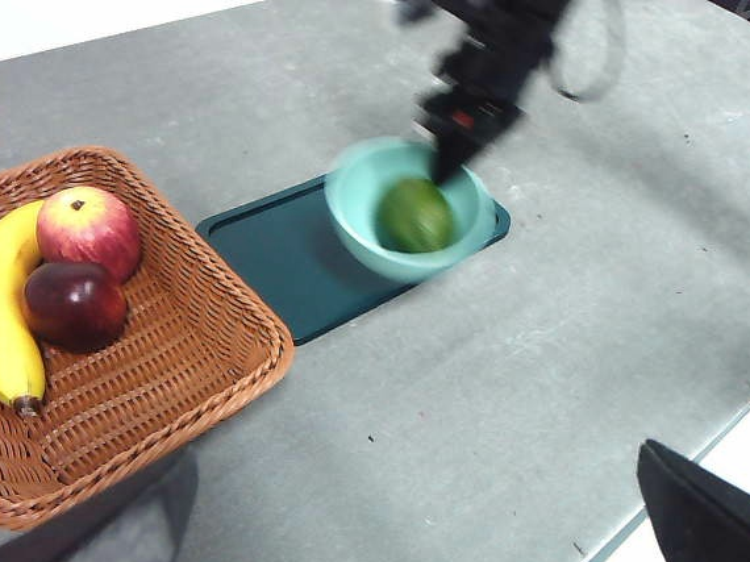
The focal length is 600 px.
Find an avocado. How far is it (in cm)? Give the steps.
Position in the image: (417, 217)
Endpoints: (378, 215), (453, 215)
Apparent size = 453 - 378 = 75 px
Actual size ≈ 6.5 cm
Depth = focal length × actual size / apparent size = 600 × 6.5 / 75 = 52.0 cm
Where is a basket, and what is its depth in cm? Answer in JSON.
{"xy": [136, 382], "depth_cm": 42.9}
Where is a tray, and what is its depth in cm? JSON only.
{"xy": [299, 263], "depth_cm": 52.5}
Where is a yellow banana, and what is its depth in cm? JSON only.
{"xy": [9, 331], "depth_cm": 40.0}
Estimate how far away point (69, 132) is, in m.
0.61
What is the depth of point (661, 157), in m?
0.69
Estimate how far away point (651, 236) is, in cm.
60.4
